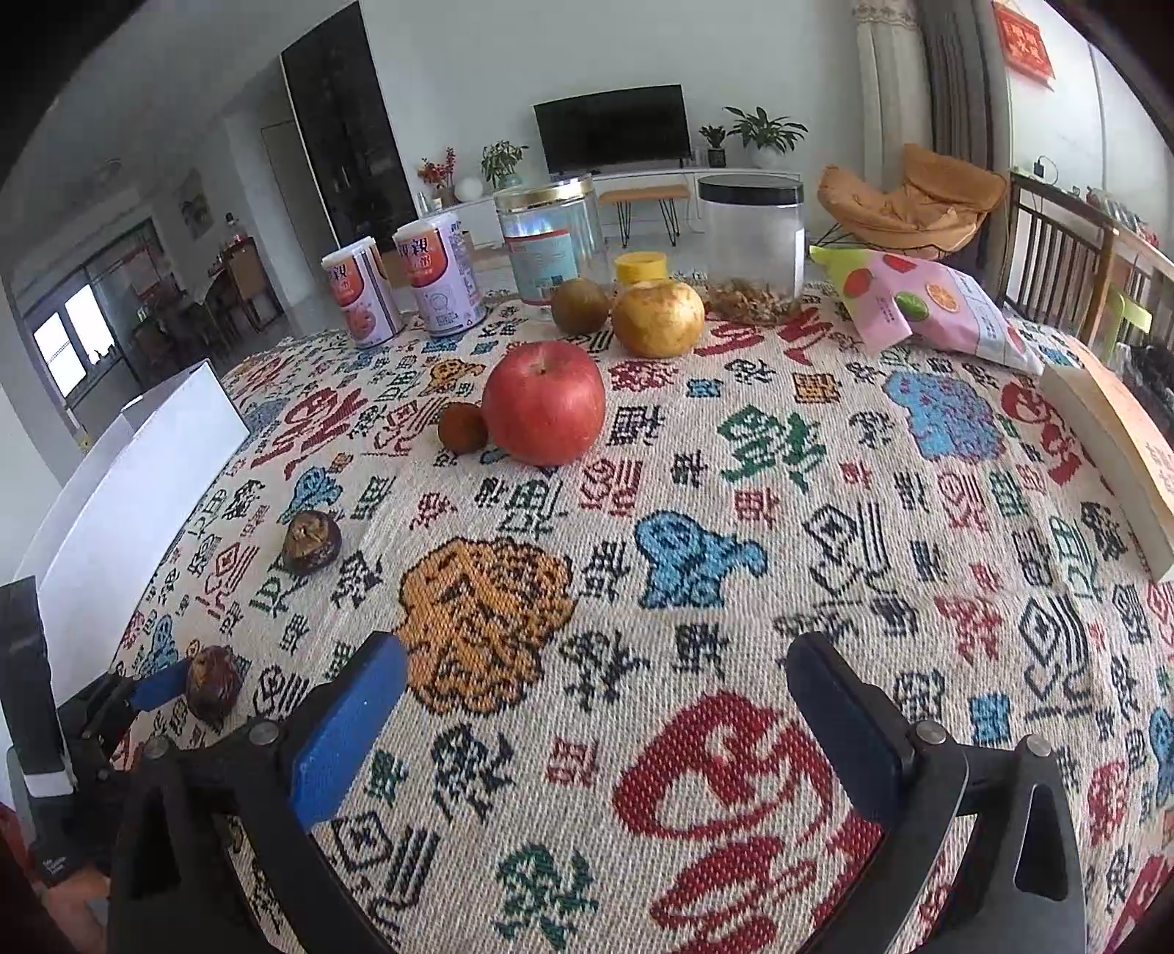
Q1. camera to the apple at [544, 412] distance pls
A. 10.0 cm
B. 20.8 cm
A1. B

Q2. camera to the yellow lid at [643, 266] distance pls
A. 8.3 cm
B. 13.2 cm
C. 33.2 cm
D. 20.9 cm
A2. C

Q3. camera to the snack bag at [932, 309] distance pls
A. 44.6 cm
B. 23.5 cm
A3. B

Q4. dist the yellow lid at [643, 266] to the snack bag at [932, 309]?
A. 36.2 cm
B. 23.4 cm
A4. B

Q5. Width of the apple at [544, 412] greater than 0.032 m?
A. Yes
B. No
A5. A

